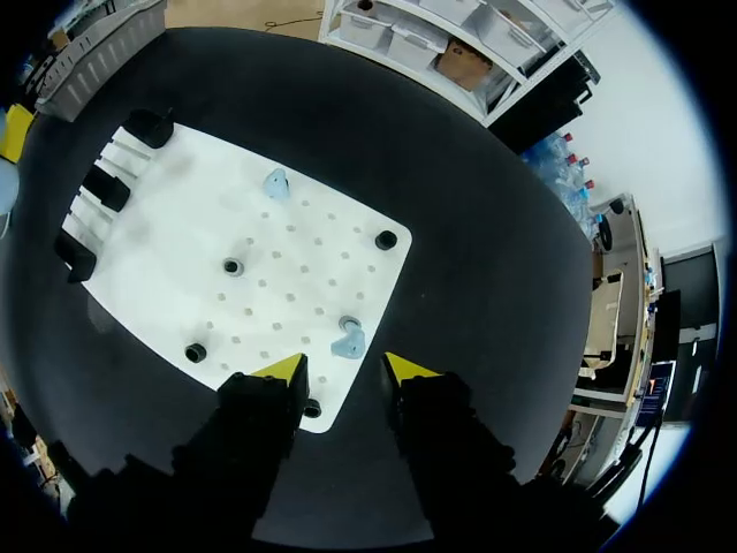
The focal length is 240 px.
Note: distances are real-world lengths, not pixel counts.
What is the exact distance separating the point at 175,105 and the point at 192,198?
0.124 meters

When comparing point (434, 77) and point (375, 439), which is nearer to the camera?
point (375, 439)

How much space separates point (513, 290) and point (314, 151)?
221mm

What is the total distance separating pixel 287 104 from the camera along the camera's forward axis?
0.566 ft

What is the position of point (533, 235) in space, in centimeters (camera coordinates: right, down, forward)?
(21.0, -3.9, 22.6)

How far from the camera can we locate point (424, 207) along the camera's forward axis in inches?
7.41

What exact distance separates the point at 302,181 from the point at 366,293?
0.089 m

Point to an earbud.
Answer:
(348,336)

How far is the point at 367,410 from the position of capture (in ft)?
0.503

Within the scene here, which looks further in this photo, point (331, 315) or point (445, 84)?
point (445, 84)

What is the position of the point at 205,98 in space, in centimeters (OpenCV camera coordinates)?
(-13.8, -15.9, 15.4)

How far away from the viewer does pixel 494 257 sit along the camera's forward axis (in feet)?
0.662

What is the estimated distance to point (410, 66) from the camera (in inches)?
40.58

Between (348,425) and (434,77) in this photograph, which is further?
(434,77)

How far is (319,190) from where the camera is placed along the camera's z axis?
0.530 ft

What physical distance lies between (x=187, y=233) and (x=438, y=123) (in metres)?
0.249

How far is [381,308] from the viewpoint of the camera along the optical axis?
0.528ft

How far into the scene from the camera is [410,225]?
0.599 feet
